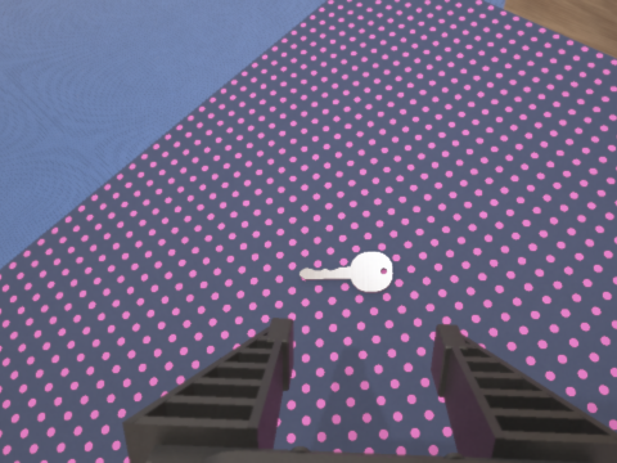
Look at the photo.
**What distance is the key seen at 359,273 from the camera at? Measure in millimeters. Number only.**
228

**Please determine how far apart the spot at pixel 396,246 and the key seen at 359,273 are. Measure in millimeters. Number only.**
26

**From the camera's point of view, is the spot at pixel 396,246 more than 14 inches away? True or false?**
False

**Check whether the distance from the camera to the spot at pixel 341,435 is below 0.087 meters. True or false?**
False

